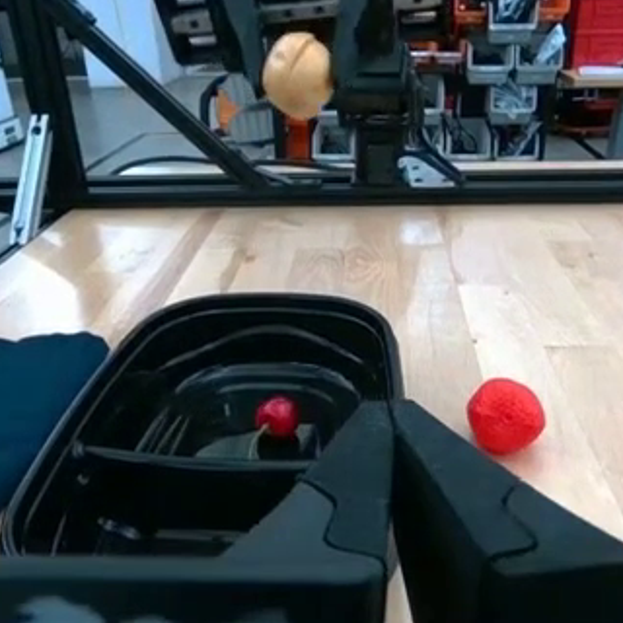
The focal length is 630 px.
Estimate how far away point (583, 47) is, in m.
2.08
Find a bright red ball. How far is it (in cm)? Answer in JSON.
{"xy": [275, 411], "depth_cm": 33.9}
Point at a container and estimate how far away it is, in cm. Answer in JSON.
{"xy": [604, 12], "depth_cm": 204.7}
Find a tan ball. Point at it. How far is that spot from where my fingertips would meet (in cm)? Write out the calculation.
Where the fingertips would meet: at (384, 424), depth ≈ 10.9 cm
Tan ball: at (293, 74), depth ≈ 33.4 cm
Ahead = object depth - fingertip depth = 33.4 - 10.9 = 22.5 cm
Right of the fingertips ≈ -2.7 cm
Down from the fingertips ≈ -14.7 cm
Total distance = sqrt(ahead^2 + right^2 + down^2) = sqrt(22.5^2 + (-2.7)^2 + (-14.7)^2) = 27.0 cm
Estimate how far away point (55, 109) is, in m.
0.66
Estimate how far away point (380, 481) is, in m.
0.07
